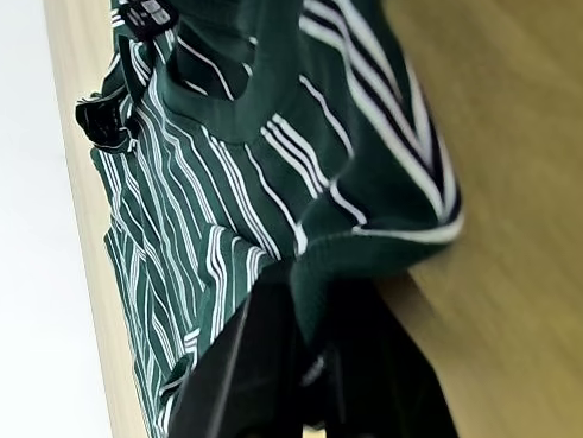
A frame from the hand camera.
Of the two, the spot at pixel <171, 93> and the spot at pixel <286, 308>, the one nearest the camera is the spot at pixel <286, 308>.
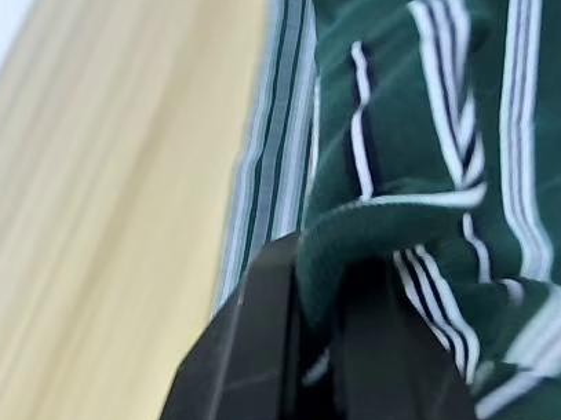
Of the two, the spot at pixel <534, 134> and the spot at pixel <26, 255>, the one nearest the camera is the spot at pixel <534, 134>.
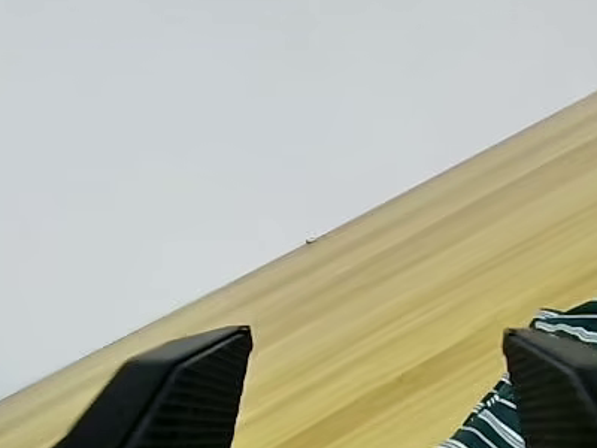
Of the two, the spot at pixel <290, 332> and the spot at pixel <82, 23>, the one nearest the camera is the spot at pixel <290, 332>.
